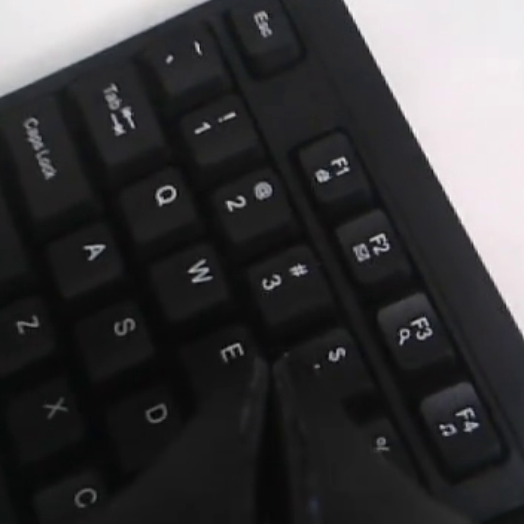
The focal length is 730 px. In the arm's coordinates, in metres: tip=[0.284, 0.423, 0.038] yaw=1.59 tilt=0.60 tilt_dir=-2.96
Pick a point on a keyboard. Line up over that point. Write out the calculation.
Keyboard: at (46, 273)
Going straight down, the gripper lands at: (280, 443)
Error right in the picture ≈ -0.052 m
Error up in the picture ≈ 0.035 m
Picture right, in the arm's axes = (cos(yaw), sin(yaw)) = (cos(1.59), sin(1.59)) = (-0.019, 1.000)
Picture up, in the arm's axes = (-sin(yaw), cos(yaw)) = (-1.000, -0.019)
Move = error right × picture right + error up × picture up = -0.052 × (-0.019, 1.000) + 0.035 × (-1.000, -0.019) = (-0.034, -0.053) m
Target = tip + move = (0.284, 0.423) + (-0.034, -0.053) = (0.250, 0.370) m
Distance to move = √((-0.034)² + (-0.053)²) = 0.063 m
Lined up already (within 0.02 m)? 0.063 ≥ 0.02, so no
